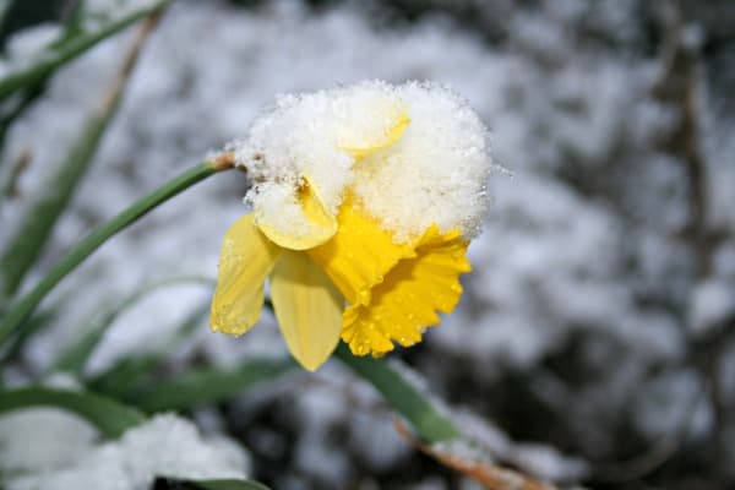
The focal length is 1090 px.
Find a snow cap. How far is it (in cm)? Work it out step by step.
Location: (370, 157)
Edge pixels: (233, 150), (490, 162)
Apparent size = √((490 - 233)² + (162 - 150)²) = 257 px
True size ≈ 6.0 cm
Depth = focal length · true size / apparent size = 1090 · 6.0 / 257 = 25.4 cm
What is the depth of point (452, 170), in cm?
25.2
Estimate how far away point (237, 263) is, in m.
0.256
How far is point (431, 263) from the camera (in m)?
0.264
